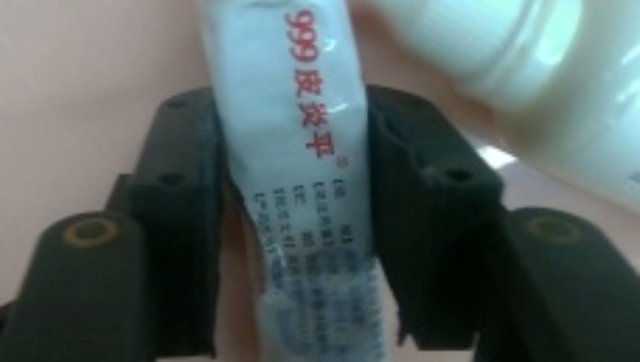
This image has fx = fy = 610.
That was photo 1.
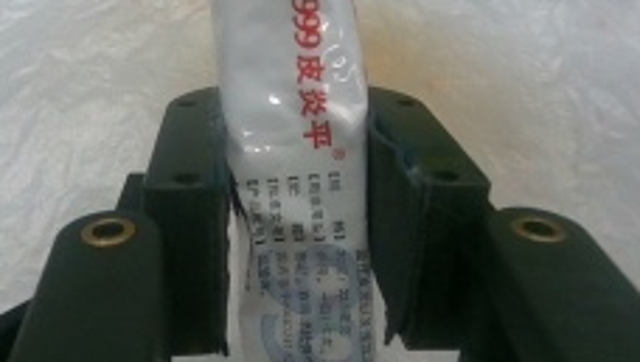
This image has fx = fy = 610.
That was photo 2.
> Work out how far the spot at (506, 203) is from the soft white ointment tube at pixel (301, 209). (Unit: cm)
9.0
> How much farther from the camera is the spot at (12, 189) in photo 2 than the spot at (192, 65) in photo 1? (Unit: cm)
4.4
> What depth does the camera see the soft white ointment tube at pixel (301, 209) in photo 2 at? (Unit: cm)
9.7
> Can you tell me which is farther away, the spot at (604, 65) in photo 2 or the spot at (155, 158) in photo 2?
spot at (604, 65) in photo 2
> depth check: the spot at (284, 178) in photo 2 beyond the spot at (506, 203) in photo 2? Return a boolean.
false
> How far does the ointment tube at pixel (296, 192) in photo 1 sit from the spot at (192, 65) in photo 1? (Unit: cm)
2.9
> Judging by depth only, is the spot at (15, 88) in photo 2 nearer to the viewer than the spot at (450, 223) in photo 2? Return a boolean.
false
